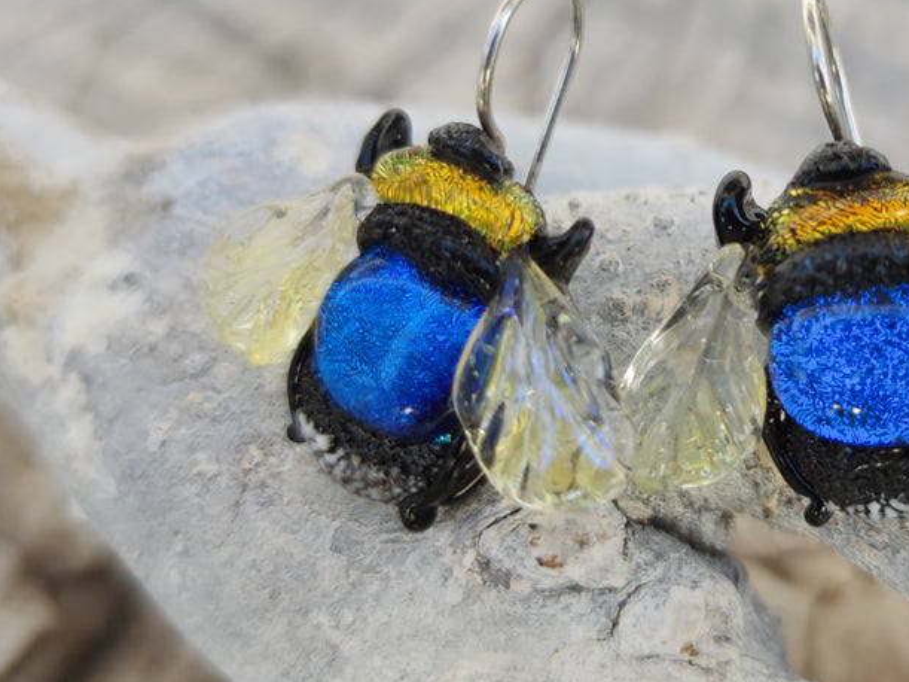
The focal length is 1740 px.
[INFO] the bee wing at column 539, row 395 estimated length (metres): 0.012
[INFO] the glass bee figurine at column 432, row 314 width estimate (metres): 0.020
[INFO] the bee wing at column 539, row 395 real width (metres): 0.008
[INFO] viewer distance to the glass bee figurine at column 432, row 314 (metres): 0.084
